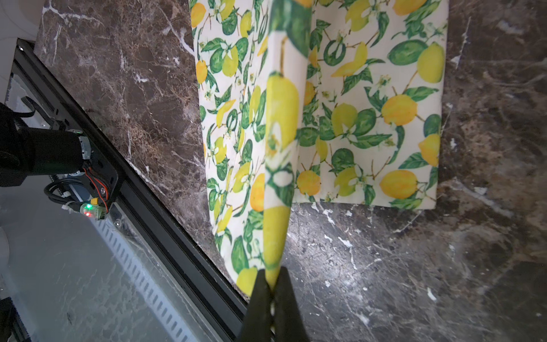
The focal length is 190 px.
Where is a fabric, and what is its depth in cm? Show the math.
Position in the image: (320, 77)
Edges: (203, 147), (439, 147)
Apparent size = 439 - 203 = 236 px
True size: about 22.7 cm
Distance = focal length * true size / apparent size = 190 * 22.7 / 236 = 18.3 cm
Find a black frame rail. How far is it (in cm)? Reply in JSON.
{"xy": [219, 302], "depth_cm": 23.3}
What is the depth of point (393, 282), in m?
0.166
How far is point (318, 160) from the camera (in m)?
0.179
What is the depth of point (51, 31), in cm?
34.9
